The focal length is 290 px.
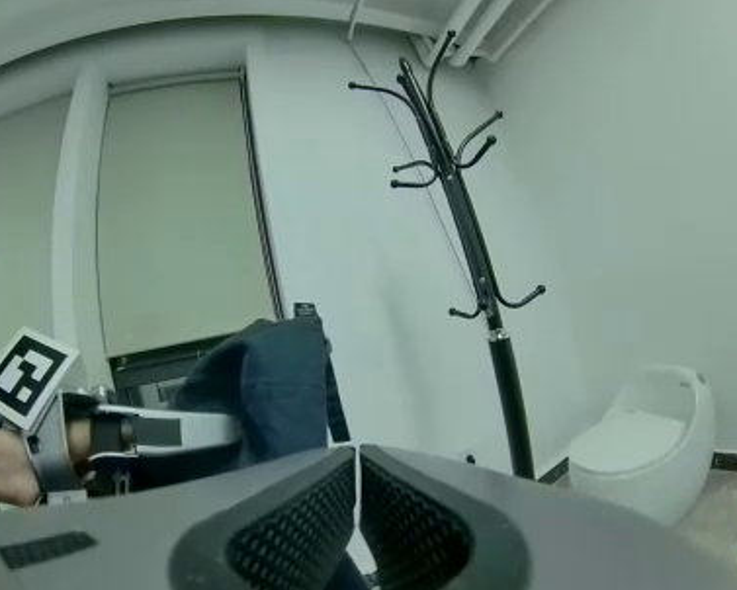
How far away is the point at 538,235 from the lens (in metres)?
1.594

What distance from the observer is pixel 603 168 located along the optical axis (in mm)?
1244

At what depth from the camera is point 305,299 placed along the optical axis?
1.095m

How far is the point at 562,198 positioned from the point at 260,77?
172.3 cm

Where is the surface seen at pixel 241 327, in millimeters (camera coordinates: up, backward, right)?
(-135, -1185, -538)

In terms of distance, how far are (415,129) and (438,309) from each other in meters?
0.938

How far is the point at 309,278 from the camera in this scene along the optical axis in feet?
3.659

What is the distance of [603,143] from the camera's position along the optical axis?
120.3 cm

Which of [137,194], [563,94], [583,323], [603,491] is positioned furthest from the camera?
[583,323]

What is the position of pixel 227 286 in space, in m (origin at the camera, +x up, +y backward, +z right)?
(0.041, -1.188, -0.601)

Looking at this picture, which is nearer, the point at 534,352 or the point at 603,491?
the point at 603,491

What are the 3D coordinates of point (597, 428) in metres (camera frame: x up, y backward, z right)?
(-0.558, -1.019, 0.979)

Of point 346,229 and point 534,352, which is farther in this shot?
point 534,352

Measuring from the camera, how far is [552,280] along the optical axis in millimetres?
1565

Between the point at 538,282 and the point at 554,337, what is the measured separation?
0.316 m

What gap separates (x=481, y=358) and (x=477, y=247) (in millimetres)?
832

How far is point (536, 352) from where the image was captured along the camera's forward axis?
143.0 centimetres

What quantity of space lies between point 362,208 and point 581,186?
1.212 m

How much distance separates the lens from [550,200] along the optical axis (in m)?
1.575

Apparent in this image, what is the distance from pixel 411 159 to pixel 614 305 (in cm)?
133.2

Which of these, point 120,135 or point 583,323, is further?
point 583,323

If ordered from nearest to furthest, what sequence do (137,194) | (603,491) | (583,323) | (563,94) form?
(603,491), (137,194), (563,94), (583,323)

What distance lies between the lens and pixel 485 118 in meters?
1.656
